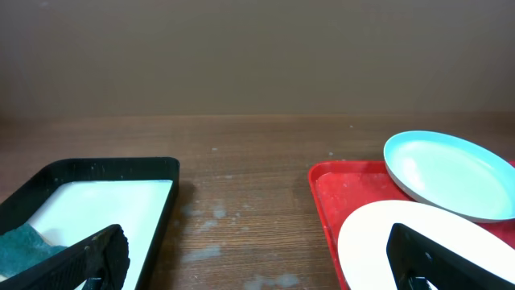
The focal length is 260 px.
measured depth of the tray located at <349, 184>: 0.390 m.
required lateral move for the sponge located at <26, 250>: Left.
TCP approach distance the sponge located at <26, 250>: 0.109 m.
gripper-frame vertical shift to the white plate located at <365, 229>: 0.147 m down.
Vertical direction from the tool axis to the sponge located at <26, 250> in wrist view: Down.
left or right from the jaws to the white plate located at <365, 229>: Right.
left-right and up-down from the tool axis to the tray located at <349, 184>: 0.137 m right and 0.151 m down.
